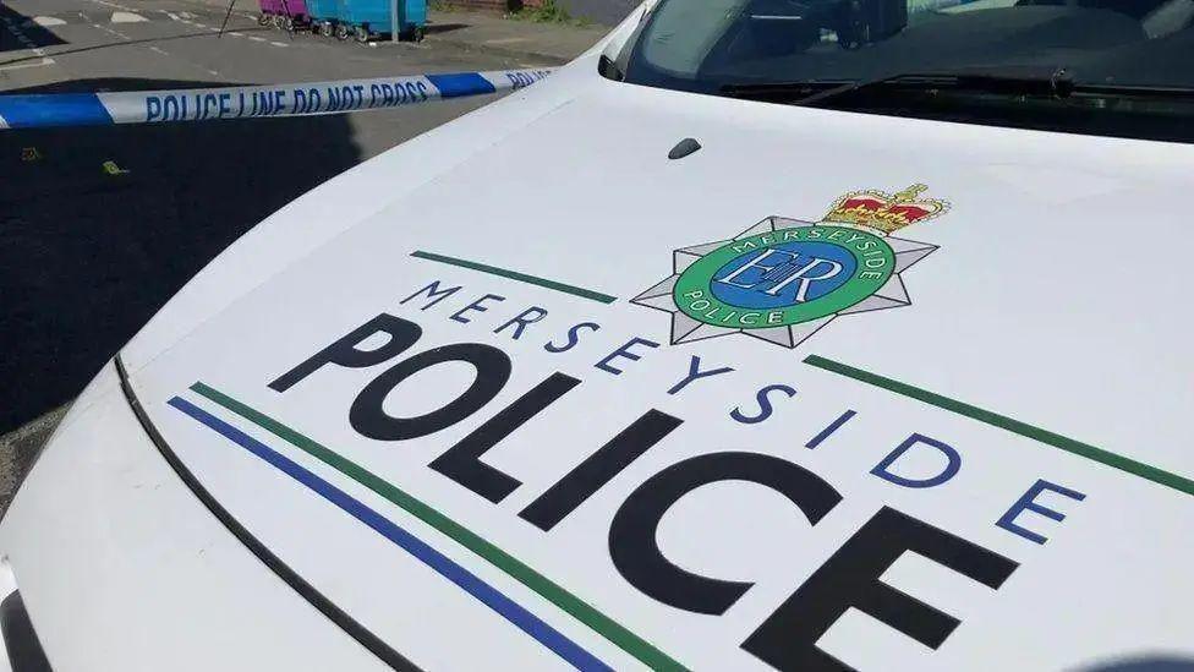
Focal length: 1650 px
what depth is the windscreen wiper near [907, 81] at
Approximately 89.5 inches.
